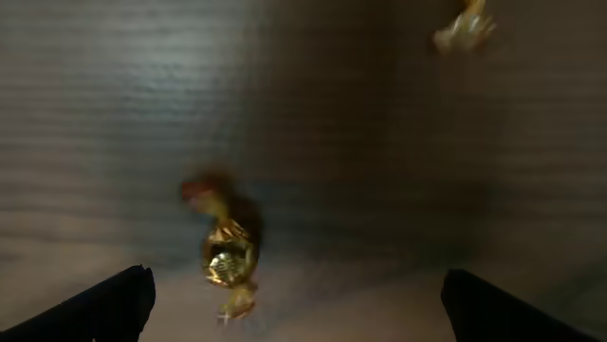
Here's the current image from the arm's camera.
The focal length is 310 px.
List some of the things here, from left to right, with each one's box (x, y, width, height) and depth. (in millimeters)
- gold wrapped candy: [182, 182, 77, 142], 108 mm
- gold wrapped candy: [433, 0, 63, 54], 100 mm

